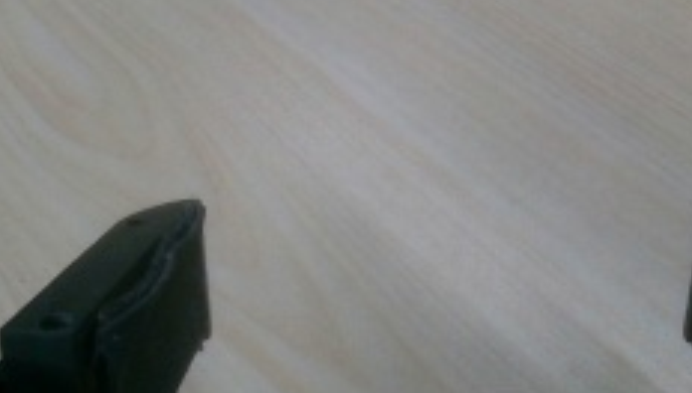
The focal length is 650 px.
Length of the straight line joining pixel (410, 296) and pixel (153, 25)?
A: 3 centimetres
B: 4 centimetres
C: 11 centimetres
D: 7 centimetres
C
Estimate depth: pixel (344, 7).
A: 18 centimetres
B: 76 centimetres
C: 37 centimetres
A
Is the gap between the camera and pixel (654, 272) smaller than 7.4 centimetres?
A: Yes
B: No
B
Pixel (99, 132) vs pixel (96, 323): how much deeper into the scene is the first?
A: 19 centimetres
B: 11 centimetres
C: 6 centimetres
B
